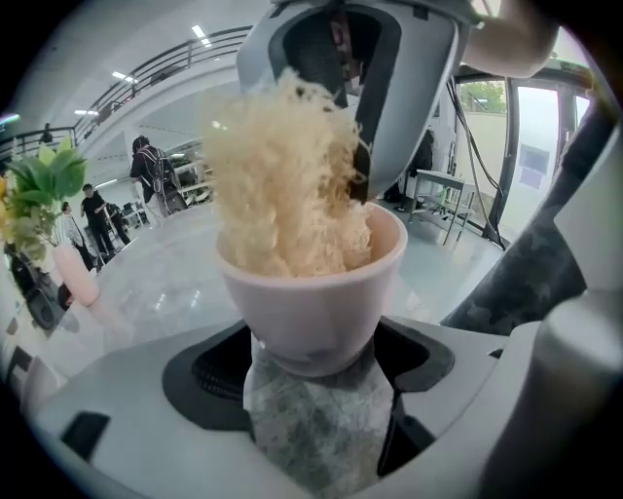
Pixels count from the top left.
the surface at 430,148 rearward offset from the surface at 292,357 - 1.6 m
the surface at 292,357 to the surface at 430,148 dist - 3.1 m
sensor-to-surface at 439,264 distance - 1.3 m
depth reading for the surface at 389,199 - 2.8 m
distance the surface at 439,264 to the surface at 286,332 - 1.8 m
